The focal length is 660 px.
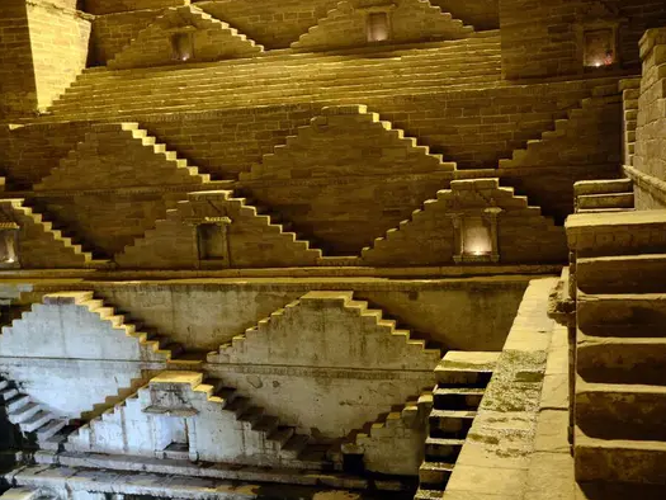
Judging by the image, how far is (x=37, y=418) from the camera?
509 inches

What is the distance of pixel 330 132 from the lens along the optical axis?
12133 millimetres

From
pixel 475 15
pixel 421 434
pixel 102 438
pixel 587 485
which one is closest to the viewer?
pixel 587 485

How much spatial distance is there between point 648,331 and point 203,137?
36.5ft

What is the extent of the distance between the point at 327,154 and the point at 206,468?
19.8 ft

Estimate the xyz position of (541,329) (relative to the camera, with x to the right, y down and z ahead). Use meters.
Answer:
(2.36, 0.90, 7.40)

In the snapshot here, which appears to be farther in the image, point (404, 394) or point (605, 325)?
point (404, 394)

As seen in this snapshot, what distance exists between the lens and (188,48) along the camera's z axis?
17.0 m

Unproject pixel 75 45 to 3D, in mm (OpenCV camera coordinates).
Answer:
(-6776, -5392, 17374)

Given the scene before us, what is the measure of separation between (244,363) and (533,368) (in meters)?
6.39

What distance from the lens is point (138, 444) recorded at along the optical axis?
1199 centimetres

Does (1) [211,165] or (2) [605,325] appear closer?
(2) [605,325]

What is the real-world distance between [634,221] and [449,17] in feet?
38.6

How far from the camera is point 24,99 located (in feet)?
51.9

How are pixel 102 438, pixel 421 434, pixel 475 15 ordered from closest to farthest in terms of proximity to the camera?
pixel 421 434 < pixel 102 438 < pixel 475 15

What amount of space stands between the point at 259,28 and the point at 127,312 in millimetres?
8431

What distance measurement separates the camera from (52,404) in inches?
516

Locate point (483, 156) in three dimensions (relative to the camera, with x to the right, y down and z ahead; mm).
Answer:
(2841, -1755, 12297)

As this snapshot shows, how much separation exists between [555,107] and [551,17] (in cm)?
191

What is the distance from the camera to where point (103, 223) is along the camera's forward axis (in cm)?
1392

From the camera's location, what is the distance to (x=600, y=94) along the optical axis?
1117 centimetres

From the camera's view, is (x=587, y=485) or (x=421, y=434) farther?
(x=421, y=434)

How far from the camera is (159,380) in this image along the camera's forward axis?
1149 centimetres
